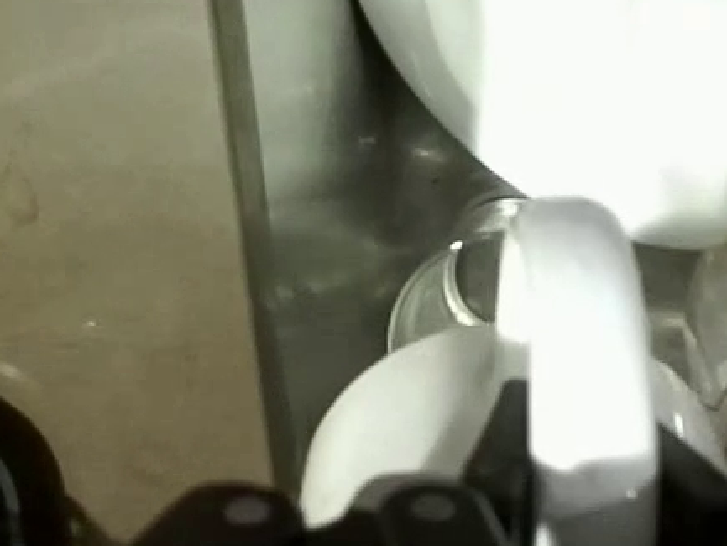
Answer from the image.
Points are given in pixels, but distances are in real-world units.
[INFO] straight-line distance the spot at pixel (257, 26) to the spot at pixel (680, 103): 13.1cm
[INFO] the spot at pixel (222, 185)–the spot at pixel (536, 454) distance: 14.1cm
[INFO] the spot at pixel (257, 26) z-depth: 27.9cm
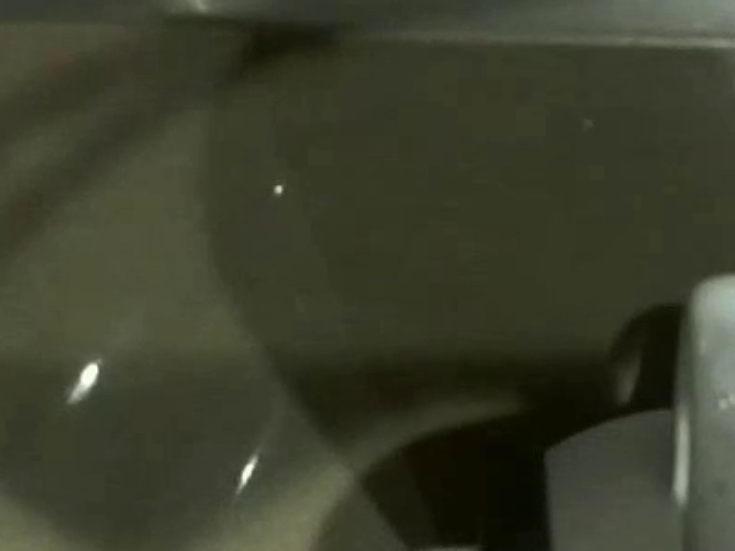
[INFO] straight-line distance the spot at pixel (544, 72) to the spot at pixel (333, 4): 3.3cm
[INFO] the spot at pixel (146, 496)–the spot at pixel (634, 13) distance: 11.8cm
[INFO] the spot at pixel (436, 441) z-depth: 22.5cm
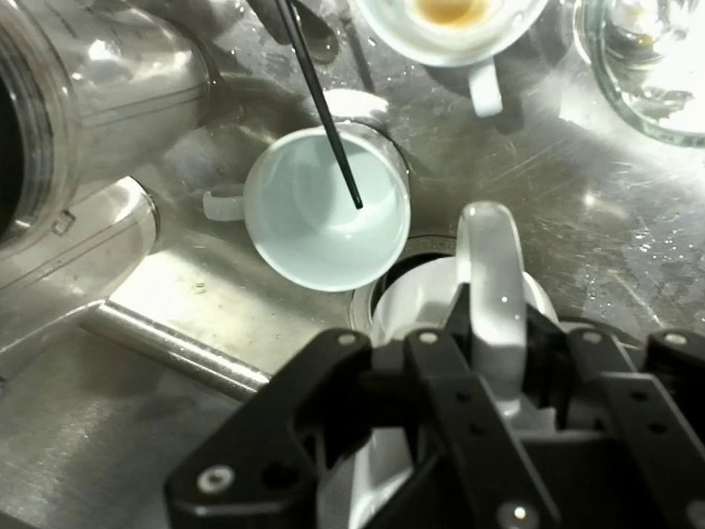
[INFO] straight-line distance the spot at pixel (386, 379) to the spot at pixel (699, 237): 28.1cm
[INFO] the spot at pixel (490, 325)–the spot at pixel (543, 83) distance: 21.1cm
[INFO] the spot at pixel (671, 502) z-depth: 6.8cm
